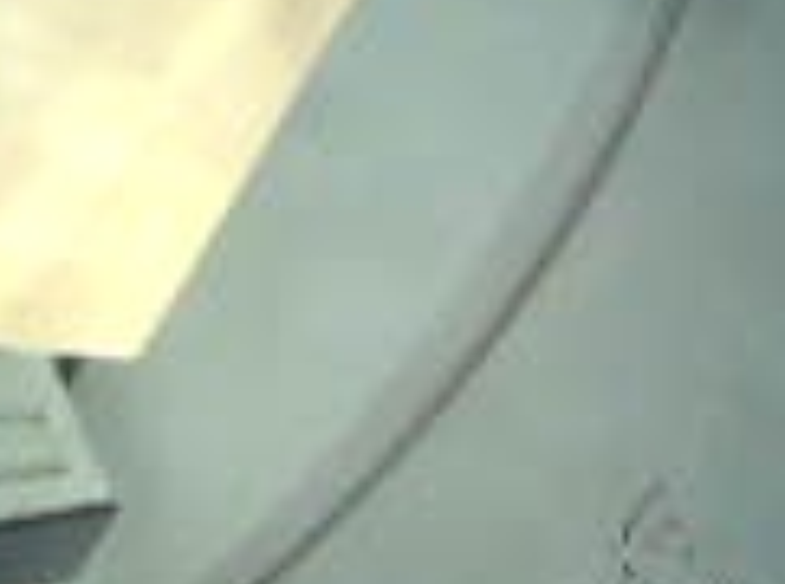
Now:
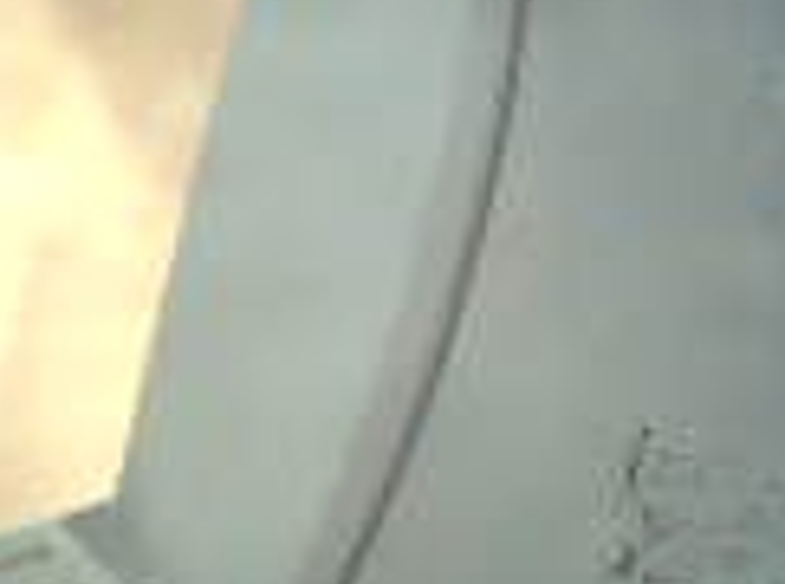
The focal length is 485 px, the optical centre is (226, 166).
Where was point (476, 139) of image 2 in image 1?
[588, 140]
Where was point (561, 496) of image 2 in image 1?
[551, 526]
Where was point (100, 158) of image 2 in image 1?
[235, 7]
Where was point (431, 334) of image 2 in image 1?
[483, 319]
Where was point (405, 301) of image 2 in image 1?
[468, 279]
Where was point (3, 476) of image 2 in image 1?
[42, 292]
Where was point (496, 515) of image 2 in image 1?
[481, 523]
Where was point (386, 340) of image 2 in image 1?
[436, 312]
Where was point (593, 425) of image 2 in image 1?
[608, 464]
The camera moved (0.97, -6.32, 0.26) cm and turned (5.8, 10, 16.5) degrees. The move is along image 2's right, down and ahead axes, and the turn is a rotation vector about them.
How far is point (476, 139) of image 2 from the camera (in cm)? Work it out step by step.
Same point in image 1: (588, 140)
Lens distortion: too large to triangulate
Estimated depth: about 68.5 cm
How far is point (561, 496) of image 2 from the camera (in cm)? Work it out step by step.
Same point in image 1: (551, 526)
Lens distortion: too large to triangulate
Estimated depth: about 52.7 cm
